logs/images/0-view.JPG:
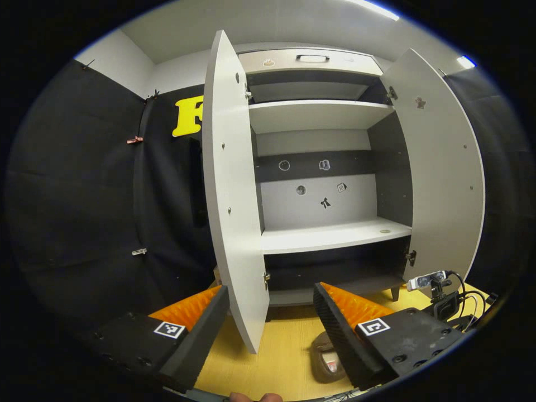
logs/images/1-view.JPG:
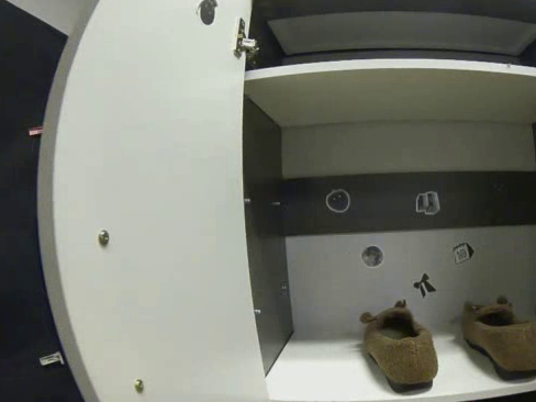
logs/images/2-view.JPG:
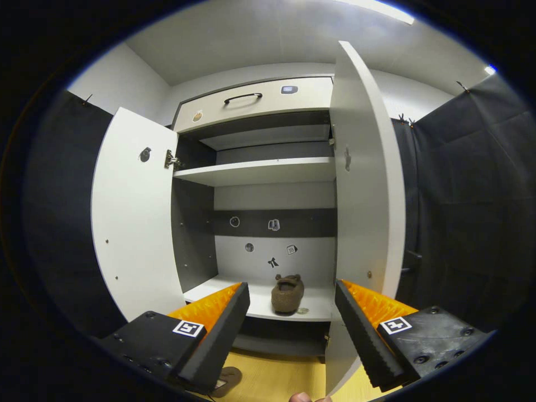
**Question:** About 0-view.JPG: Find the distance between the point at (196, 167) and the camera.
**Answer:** Approximately 36.4 inches.

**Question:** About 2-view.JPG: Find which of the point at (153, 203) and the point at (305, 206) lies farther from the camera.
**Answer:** It's the point at (305, 206).

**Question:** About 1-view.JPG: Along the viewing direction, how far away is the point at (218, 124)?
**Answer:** The depth is 13.4 inches.

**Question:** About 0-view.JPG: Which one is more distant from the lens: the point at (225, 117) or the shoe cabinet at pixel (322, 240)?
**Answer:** The more distant is the shoe cabinet at pixel (322, 240).

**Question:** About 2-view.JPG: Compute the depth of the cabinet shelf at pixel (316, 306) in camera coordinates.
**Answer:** Close to 17.0 inches.

